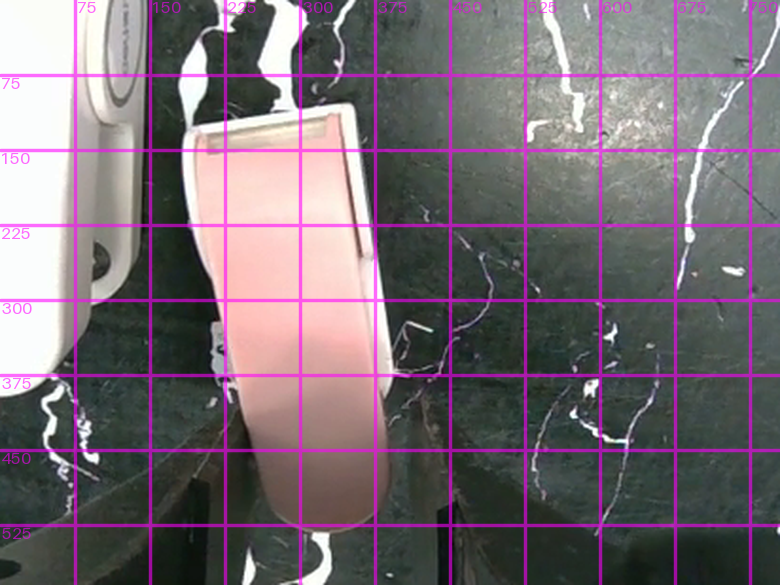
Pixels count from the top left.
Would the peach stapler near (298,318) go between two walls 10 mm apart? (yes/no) No.
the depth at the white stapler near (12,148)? About 110 mm from the camera.
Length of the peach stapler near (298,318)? Somewhere around 71 mm.
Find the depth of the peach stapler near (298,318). Looks like 123 mm.
